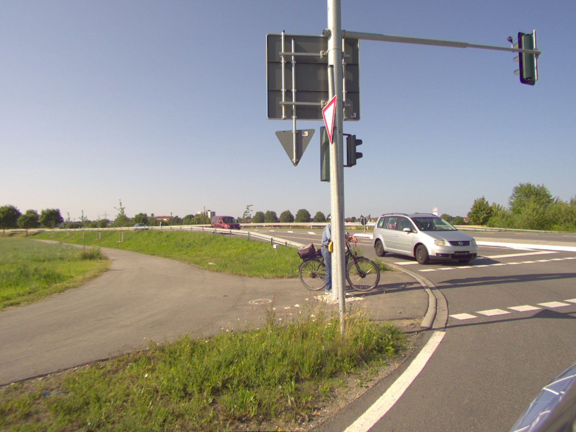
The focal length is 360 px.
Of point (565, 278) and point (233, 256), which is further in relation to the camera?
point (233, 256)

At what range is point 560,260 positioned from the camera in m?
11.9

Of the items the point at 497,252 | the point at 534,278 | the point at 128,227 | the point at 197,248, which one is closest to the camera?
the point at 534,278

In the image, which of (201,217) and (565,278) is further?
(201,217)

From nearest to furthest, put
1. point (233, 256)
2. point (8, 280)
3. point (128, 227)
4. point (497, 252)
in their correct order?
point (8, 280) < point (497, 252) < point (233, 256) < point (128, 227)

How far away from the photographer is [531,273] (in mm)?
9428

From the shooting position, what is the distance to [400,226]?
13.3 metres

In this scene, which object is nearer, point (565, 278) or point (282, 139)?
point (282, 139)

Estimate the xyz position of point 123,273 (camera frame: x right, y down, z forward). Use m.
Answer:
(-6.02, 2.01, 12.75)

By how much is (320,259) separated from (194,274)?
544 centimetres

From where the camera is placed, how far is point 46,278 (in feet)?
34.6

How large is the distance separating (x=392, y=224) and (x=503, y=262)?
3.76 m

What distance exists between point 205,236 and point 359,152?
24.3 meters

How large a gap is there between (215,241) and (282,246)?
1002cm

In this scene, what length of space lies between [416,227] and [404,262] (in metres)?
1.23

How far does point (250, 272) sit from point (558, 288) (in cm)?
761

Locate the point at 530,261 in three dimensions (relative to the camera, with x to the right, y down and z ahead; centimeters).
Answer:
(756, 137, 1166)

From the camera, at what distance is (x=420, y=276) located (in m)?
9.12

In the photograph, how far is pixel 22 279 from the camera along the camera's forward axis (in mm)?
9878

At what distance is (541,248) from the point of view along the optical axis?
51.3ft

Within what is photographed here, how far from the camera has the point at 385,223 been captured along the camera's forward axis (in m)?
14.4

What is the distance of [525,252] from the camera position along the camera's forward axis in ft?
47.7

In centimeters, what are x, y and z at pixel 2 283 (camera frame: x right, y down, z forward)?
(-793, 181, 951)
